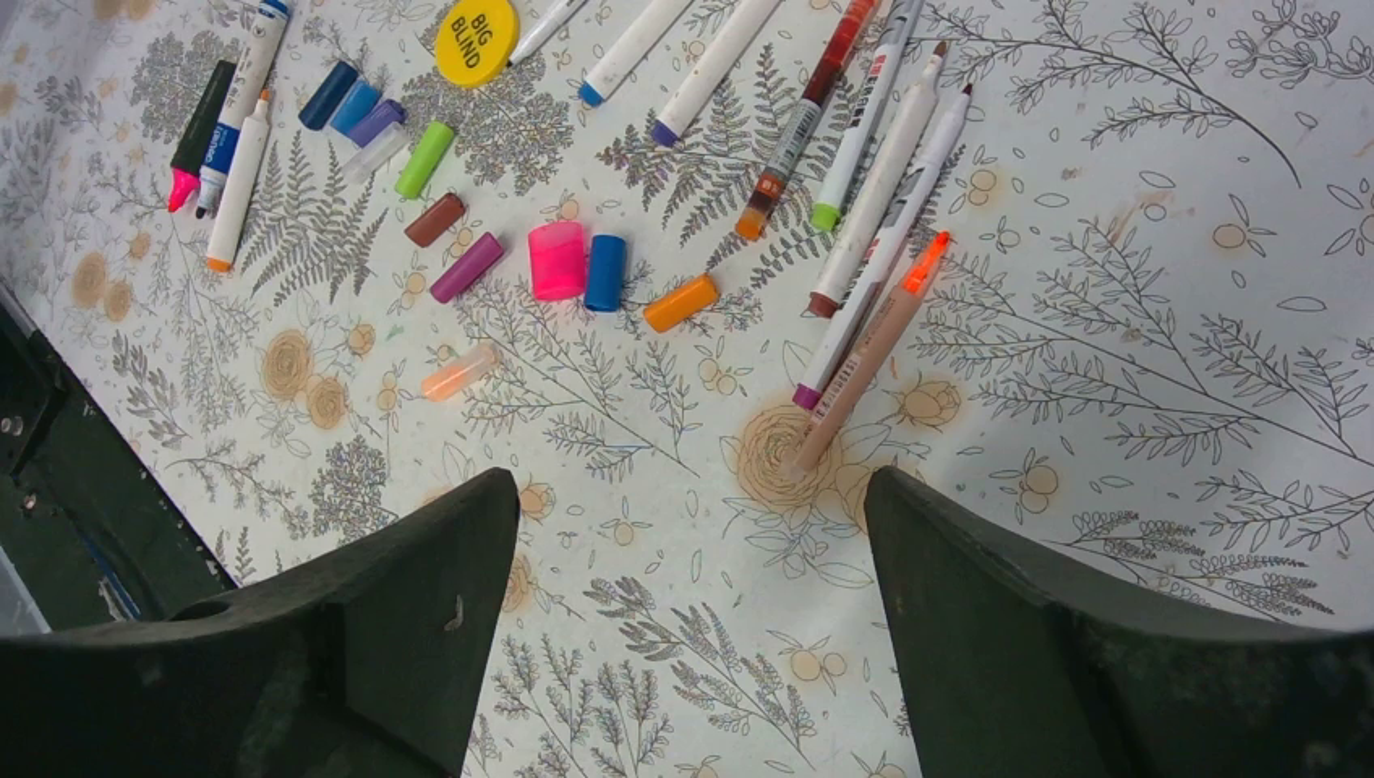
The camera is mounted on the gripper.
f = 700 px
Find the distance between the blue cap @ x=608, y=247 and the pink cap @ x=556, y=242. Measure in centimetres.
2.6 centimetres.

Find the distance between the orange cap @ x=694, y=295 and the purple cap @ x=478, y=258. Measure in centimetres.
11.3 centimetres.

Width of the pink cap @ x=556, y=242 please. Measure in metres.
0.024 metres.

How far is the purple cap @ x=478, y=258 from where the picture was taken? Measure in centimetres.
32.9 centimetres.

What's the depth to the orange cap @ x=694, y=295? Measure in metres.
0.285 metres.

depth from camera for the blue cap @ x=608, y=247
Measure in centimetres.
29.9 centimetres.

